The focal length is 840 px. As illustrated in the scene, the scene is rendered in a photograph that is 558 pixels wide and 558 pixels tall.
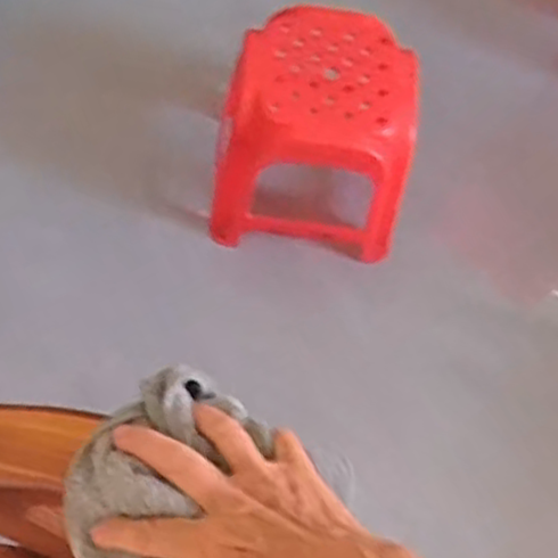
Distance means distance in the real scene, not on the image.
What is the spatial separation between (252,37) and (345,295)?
402 millimetres

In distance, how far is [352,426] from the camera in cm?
122.5

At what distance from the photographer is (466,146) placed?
5.687 feet

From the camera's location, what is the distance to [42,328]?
1.358m

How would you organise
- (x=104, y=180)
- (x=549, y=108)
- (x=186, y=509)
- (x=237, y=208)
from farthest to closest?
1. (x=549, y=108)
2. (x=104, y=180)
3. (x=237, y=208)
4. (x=186, y=509)

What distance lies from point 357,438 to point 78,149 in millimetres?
675

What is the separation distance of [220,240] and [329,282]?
187mm

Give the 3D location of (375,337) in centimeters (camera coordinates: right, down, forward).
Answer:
(14.5, 8.9, 127.2)

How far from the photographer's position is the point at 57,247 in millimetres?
1406

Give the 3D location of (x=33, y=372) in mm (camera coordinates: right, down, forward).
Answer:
(-392, 150, 1320)

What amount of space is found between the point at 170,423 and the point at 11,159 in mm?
1087

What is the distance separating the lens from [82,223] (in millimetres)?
1412

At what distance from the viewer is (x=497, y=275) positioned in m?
1.779

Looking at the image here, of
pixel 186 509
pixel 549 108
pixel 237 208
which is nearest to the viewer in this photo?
pixel 186 509

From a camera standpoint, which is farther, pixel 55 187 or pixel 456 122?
pixel 456 122

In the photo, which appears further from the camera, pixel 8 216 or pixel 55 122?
pixel 55 122

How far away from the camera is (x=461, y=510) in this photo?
3.894 feet

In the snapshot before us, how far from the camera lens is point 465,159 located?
1746 millimetres

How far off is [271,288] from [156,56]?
25.70 inches

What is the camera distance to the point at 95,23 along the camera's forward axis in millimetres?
1675

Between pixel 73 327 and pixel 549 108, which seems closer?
pixel 73 327

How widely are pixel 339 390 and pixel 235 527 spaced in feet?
2.749

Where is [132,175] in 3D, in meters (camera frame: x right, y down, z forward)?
(-0.245, -0.172, 1.405)
